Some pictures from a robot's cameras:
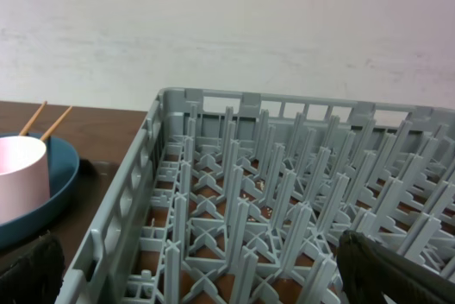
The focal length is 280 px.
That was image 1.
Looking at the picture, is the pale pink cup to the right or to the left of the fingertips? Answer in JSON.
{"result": "left"}

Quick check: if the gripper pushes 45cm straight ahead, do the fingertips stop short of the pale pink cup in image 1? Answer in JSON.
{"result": false}

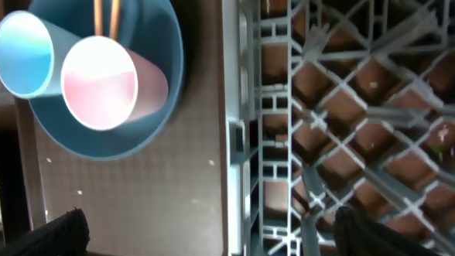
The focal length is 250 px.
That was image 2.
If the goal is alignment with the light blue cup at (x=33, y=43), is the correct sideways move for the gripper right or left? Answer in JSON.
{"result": "left"}

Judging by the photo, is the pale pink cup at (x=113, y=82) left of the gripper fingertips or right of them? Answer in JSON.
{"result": "left"}

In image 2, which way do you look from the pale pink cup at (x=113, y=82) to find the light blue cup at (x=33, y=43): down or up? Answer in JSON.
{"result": "up"}

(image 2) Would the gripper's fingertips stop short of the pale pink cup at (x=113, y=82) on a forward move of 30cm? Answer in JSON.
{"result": false}

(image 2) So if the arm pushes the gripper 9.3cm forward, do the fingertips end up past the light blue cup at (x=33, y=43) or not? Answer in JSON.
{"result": false}

